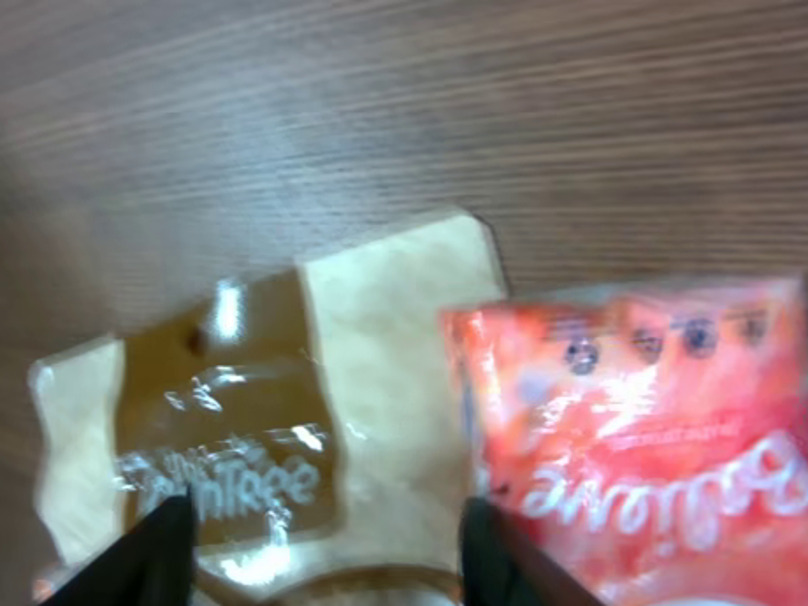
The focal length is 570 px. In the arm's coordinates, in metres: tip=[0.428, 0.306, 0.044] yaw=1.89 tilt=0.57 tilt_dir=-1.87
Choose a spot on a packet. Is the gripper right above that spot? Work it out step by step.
Packet: at (638, 385)
Where the gripper would land: (408, 450)
Offset right in the picture ≈ 0.044 m
Offset up in the picture ≈ 0.025 m
Picture right, in the arm's axes = (cos(yaw), sin(yaw)) = (cos(1.89), sin(1.89)) = (-0.314, 0.949)
Picture up, in the arm's axes = (-sin(yaw), cos(yaw)) = (-0.949, -0.314)
Move = offset right × picture right + offset up × picture up = 0.044 × (-0.314, 0.949) + 0.025 × (-0.949, -0.314) = (-0.038, 0.034) m
Goal = tip + move = (0.428, 0.306) + (-0.038, 0.034) = (0.390, 0.340) m
Distance to move = √((-0.038)² + 0.034²) = 0.051 m
Lined up (within 0.02 m)? 0.051 ≥ 0.02, so no
